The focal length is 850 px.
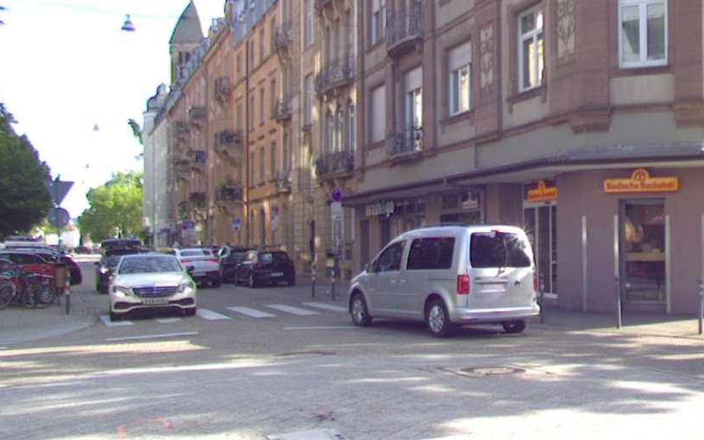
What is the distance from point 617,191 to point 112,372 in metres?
11.2

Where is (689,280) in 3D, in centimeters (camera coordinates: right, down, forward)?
(685, 120, 1666)

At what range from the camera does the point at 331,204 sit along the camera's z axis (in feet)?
106

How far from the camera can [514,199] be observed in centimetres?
2163

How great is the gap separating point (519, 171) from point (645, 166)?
277cm

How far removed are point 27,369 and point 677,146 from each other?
12.5 meters

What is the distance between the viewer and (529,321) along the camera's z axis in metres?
13.9

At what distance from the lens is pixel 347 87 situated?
3419cm

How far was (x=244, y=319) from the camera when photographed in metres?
18.9

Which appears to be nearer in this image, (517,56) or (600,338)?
(600,338)

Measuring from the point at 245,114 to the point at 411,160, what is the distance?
28.2 m

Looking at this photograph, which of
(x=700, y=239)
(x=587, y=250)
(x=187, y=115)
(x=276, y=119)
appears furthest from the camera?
(x=187, y=115)

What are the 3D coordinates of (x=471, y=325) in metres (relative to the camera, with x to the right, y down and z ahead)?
(1.96, 1.68, 13.78)

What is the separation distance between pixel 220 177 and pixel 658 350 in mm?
54539

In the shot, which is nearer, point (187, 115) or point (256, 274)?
point (256, 274)

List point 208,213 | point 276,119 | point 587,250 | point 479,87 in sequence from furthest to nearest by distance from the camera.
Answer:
point 208,213, point 276,119, point 479,87, point 587,250

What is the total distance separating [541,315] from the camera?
1312cm

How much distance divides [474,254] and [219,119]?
52744 millimetres

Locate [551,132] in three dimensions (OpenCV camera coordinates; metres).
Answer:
(4.57, -1.96, 19.13)

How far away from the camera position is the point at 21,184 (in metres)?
81.7

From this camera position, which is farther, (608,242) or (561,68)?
(561,68)

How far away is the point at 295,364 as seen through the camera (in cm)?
1002

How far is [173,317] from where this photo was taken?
20365mm
